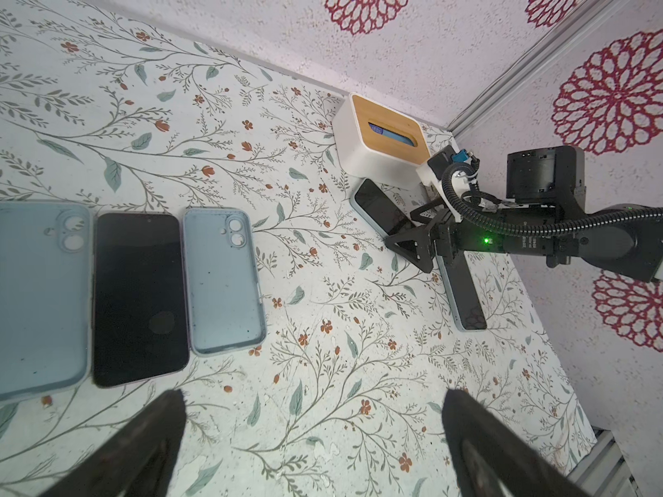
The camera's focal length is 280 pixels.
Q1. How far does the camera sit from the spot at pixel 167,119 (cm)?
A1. 33.6 centimetres.

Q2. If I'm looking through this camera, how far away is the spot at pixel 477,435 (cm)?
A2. 8.4 centimetres.

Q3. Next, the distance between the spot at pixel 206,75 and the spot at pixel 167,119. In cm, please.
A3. 10.7 centimetres.

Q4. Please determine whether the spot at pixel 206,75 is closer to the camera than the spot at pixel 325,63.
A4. Yes.

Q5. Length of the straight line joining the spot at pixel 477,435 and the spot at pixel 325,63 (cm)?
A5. 61.5 centimetres.

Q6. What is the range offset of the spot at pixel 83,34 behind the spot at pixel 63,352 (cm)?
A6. 11.7 centimetres.

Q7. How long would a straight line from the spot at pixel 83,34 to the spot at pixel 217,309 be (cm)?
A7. 35.9 centimetres.

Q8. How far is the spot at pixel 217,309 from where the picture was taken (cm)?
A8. 27.9 centimetres.

